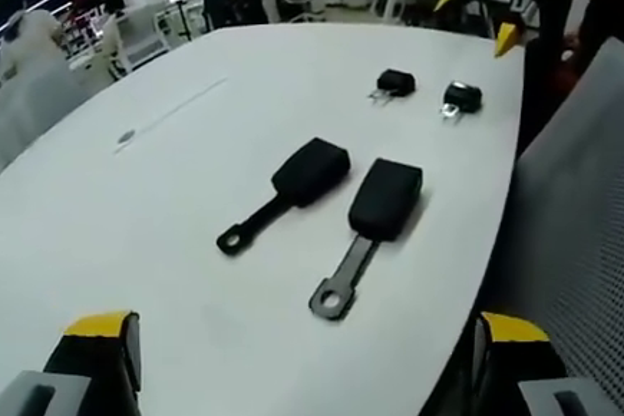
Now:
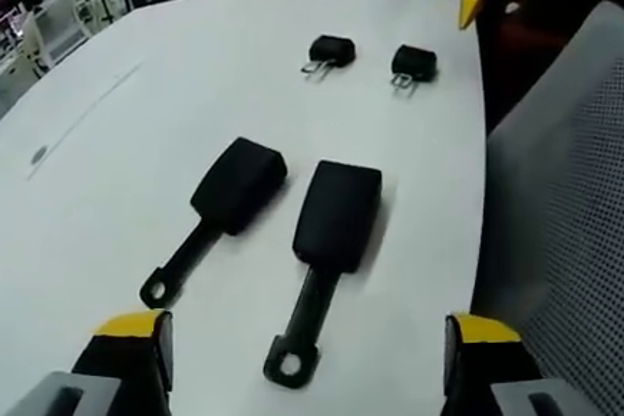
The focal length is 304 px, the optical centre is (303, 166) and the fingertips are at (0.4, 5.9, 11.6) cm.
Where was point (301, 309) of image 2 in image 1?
[347, 263]
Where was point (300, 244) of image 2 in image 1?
[354, 213]
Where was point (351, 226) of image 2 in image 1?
[395, 206]
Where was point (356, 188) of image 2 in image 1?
[402, 180]
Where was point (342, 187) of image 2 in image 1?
[391, 178]
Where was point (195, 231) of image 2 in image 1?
[271, 202]
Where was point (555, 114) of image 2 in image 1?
[567, 136]
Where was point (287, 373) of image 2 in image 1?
[327, 306]
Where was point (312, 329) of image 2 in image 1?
[353, 278]
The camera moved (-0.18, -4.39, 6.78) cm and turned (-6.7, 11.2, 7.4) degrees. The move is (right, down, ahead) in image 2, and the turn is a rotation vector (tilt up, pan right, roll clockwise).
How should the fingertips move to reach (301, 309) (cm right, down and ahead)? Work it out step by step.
In image 1: (347, 263)
Lens distortion: too large to triangulate
Depth ≈ 17.9 cm
Right of the camera ≈ -0.1 cm
Down from the camera ≈ 9.1 cm
From the fingertips = (right, down, depth) - fingertips = (-0.1, 9.1, 17.9) - (0.4, 5.9, 11.6) = (-0.5, 3.2, 6.3) cm
Would closing now pinch that exact spot? no
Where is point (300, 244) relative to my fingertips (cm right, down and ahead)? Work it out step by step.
In image 1: (354, 213)
Lens distortion: small
With the camera's turn undone = (354, 213) rotated by (6.7, -11.2, -7.4) degrees = (297, 174)
Disparity in y = 174 - 244 = -70 px
Pixels from centre = 174 - 166 = 8 px
Depth = (focal length · move down - pixels from centre · move ahead) / disparity = (304 · (-4.39) - 8 · 6.78) / (-70) = (-1334.56 - 54.24) / (-70) = -1388.8 / (-70) = 19.8 cm
Right of the camera = (x - centre x) · depth / focal length = (300 - 303) · 19.8 / 304 = -0.2 cm
Down from the camera = (y - centre y) · depth / focal length = (244 - 166) · 19.8 / 304 = 5.1 cm
From the fingertips = (right, down, depth) - fingertips = (-0.2, 5.1, 19.8) - (0.4, 5.9, 11.6) = (-0.6, -0.8, 8.2) cm
Would closing now pinch that exact spot? no
